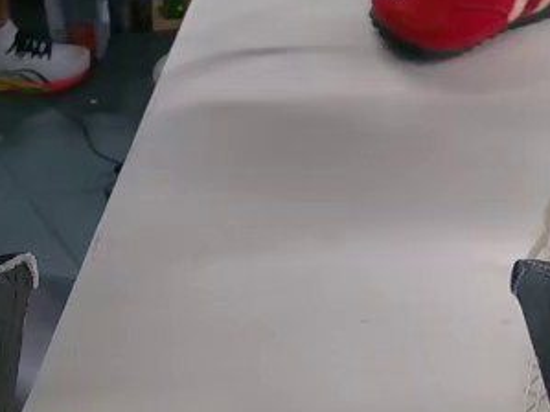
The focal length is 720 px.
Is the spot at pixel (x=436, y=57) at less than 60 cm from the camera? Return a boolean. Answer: True
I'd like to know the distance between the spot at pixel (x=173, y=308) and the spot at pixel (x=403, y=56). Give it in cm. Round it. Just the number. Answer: 22
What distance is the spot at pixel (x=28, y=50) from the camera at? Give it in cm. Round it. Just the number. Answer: 123
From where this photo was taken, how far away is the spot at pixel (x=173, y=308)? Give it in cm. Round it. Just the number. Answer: 31
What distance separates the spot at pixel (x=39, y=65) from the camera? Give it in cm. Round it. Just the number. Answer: 122
